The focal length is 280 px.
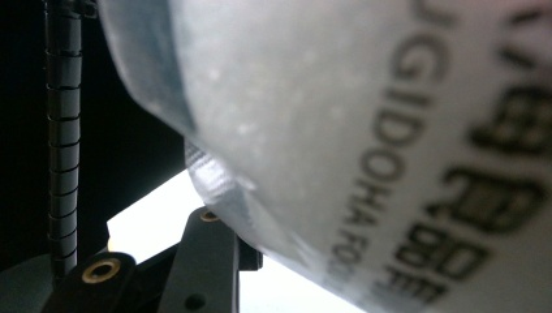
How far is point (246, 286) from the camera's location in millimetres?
253

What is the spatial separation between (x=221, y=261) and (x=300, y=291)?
0.186 metres

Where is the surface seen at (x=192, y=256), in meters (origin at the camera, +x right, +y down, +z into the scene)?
(-0.022, 0.026, 0.074)

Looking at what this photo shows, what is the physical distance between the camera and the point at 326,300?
0.728 ft

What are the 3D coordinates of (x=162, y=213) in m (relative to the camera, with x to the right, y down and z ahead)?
(-0.147, 0.074, 0.365)

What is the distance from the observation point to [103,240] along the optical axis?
0.400 metres

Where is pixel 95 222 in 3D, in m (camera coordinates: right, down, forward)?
(-0.251, 0.092, 0.393)

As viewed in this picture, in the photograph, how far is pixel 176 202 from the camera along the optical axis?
0.371 m

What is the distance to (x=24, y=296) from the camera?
0.226m

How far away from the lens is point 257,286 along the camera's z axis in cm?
25.0

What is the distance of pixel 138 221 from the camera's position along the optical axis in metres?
0.370

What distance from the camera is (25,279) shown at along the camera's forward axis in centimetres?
23.4

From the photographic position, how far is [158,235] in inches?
13.27
